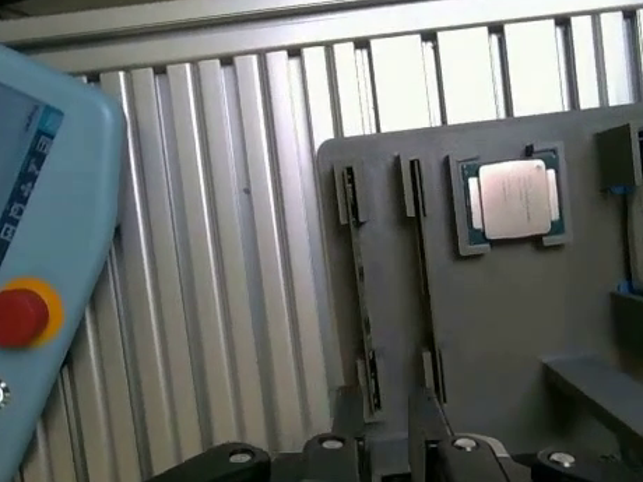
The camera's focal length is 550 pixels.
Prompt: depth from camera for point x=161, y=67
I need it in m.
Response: roughly 0.332 m

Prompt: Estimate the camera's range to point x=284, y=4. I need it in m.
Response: roughly 0.324 m

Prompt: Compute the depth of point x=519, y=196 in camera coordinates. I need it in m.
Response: roughly 0.301 m

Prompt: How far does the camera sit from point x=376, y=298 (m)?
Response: roughly 0.320 m

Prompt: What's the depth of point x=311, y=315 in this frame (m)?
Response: roughly 0.329 m

